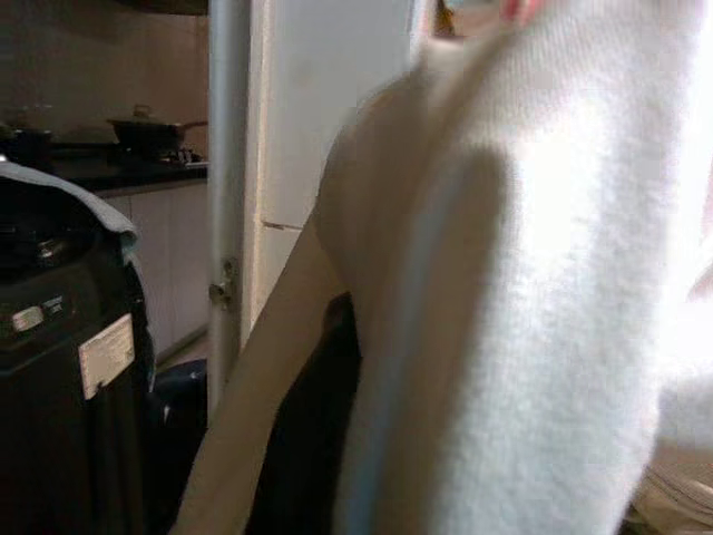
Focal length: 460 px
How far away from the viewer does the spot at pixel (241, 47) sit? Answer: about 40 cm
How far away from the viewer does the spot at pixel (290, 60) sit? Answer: about 41 cm
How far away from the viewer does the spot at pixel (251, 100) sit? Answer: about 42 cm
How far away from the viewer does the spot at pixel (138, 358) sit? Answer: about 43 cm
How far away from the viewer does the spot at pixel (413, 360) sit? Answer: about 7 cm
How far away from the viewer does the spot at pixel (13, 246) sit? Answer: about 37 cm
